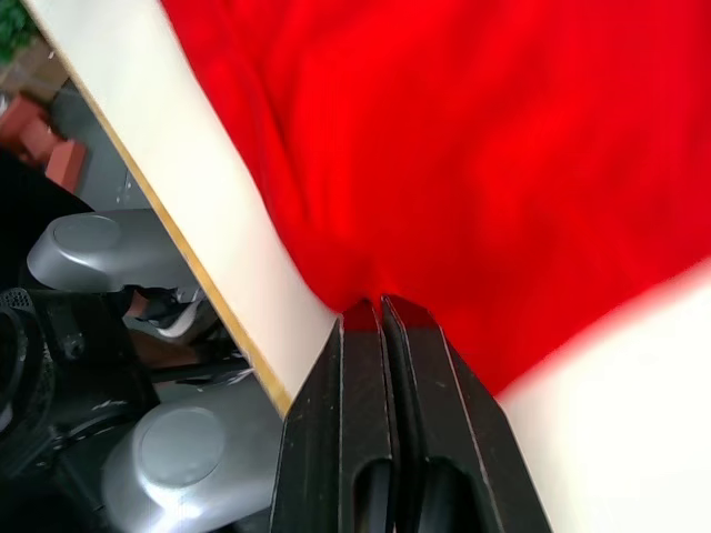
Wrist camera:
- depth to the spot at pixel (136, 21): 27.1 cm
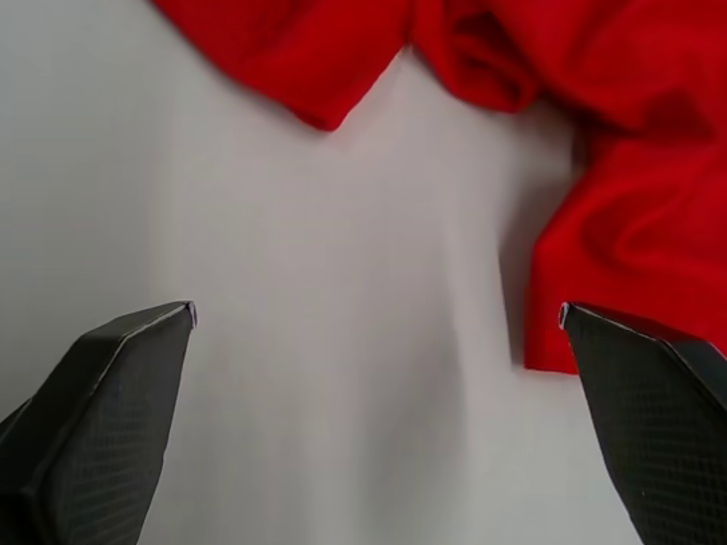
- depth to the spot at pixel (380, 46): 14.6 cm
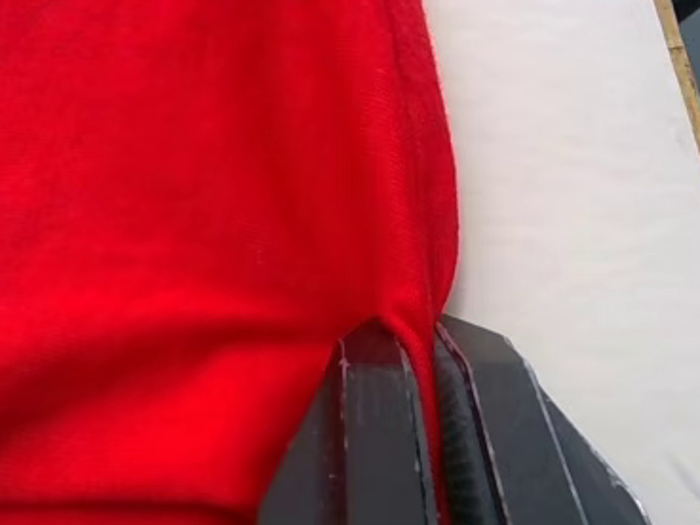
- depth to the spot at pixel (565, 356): 10.3 cm
